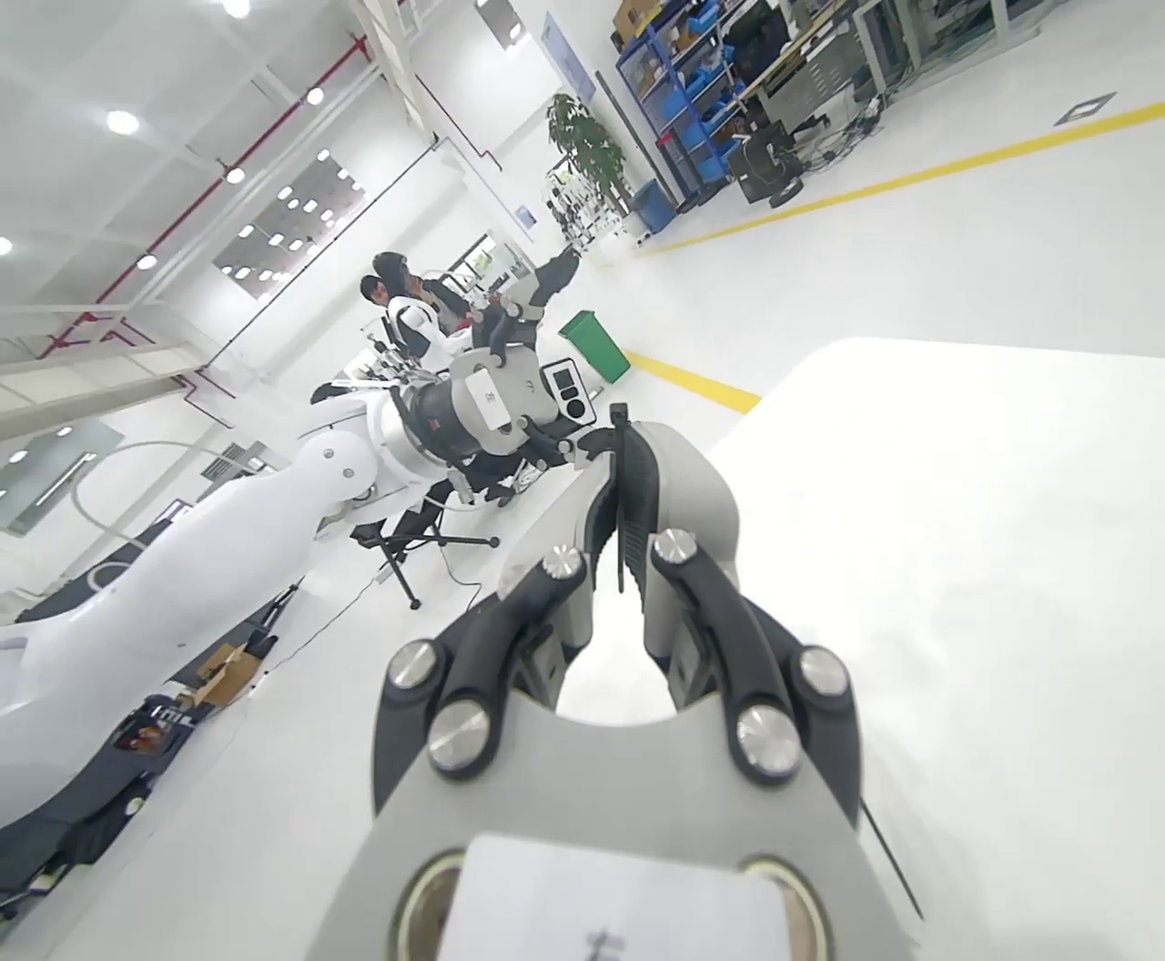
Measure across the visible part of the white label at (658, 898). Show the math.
Physical span ≈ 3.6 cm
Edges: (455, 898), (781, 898)
Span in pixels = 781 − 455 = 326 px
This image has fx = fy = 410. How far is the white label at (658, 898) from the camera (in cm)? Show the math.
Distance = focal length × physical span / span in pixels = 410 × 3.6 / 326 = 4.5 cm
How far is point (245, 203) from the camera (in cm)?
505.0
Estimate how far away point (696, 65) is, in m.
3.982
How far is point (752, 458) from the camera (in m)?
0.444
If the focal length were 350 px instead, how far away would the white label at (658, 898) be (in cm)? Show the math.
Distance = focal length × physical span / span in pixels = 350 × 3.6 / 326 = 3.9 cm
